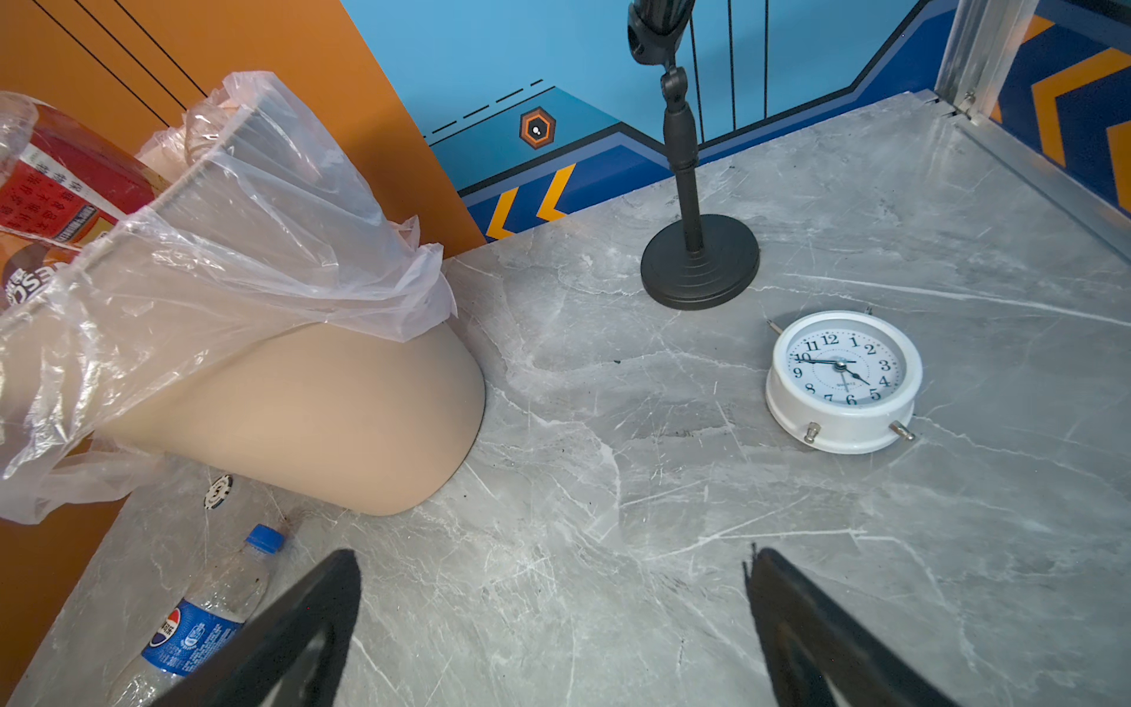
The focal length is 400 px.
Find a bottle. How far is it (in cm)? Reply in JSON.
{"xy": [218, 605], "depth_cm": 35.2}
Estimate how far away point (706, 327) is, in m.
0.369
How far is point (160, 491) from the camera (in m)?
0.562
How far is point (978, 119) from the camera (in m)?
0.430
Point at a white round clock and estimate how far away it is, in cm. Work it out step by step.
Location: (846, 369)
Endpoints: (833, 452), (854, 312)
Apparent size = √((854 − 833)² + (452 − 312)²) = 142 px
Real size ≈ 9.2 cm
Distance = focal length × real size ÷ apparent size = 400 × 9.2 ÷ 142 = 25.9 cm
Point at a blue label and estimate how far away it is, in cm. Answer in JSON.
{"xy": [194, 631], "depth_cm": 34.1}
